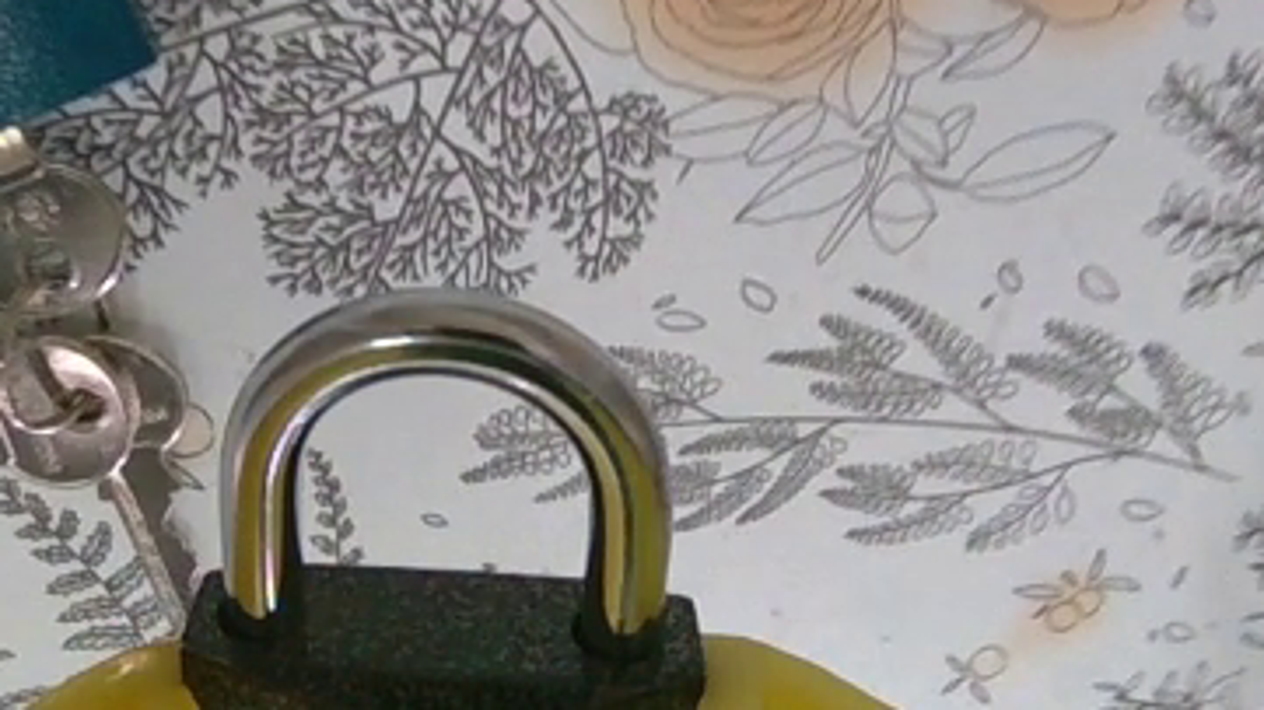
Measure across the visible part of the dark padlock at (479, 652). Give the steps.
Real size ≈ 3.3 cm
Edge pixels: (183, 652), (702, 652)
Apparent size = 702 - 183 = 519 px
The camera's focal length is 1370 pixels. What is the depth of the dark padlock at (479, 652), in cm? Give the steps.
Distance from the camera = focal length * real size / apparent size = 1370 * 3.3 / 519 = 8.7 cm
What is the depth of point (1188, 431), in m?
0.189
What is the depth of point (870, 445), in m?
0.180
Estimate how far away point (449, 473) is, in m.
0.170
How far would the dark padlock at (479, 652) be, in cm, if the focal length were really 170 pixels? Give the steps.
Distance from the camera = focal length * real size / apparent size = 170 * 3.3 / 519 = 1.1 cm
